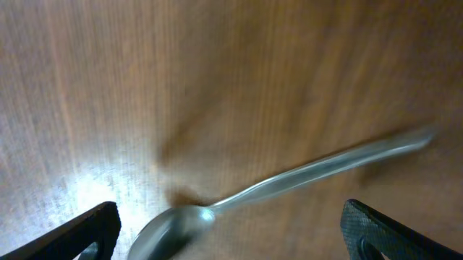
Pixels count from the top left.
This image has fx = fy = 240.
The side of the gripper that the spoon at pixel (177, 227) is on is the left.
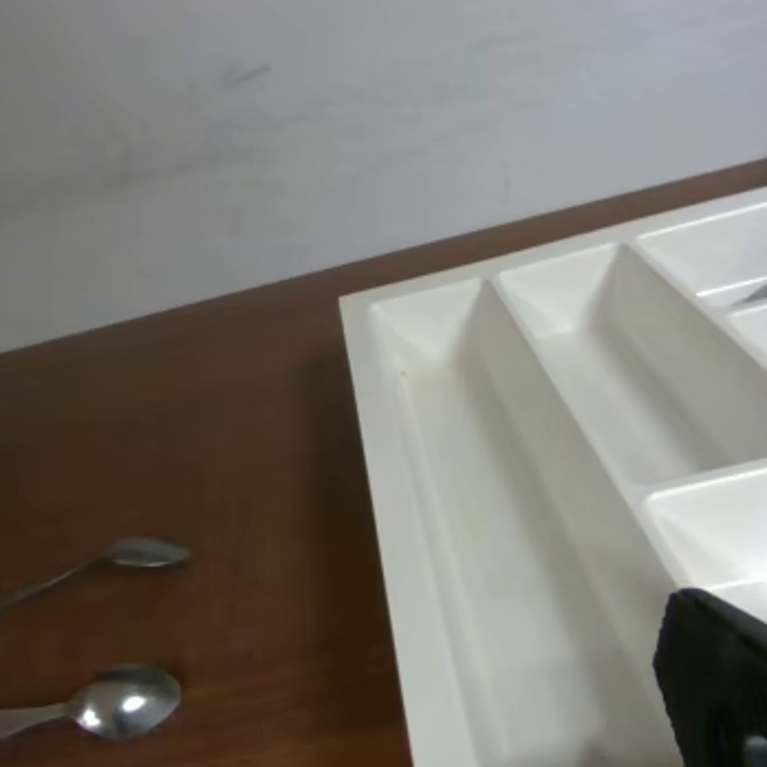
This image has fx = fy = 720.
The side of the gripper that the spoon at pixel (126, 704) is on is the left.
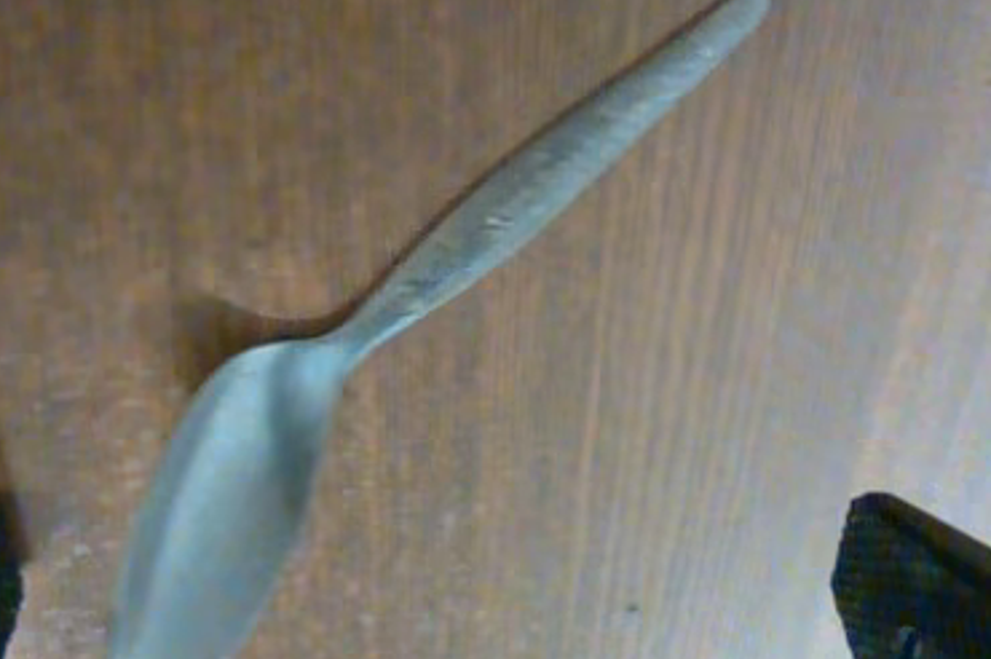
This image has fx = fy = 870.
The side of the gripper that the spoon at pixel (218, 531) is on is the left.
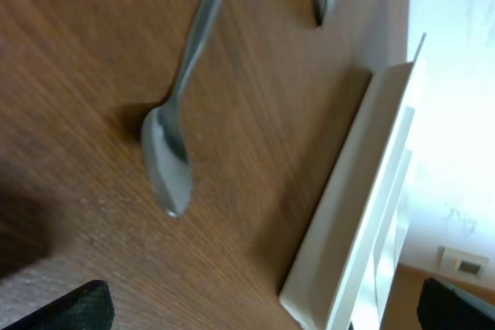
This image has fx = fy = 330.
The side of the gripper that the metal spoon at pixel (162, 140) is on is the left.
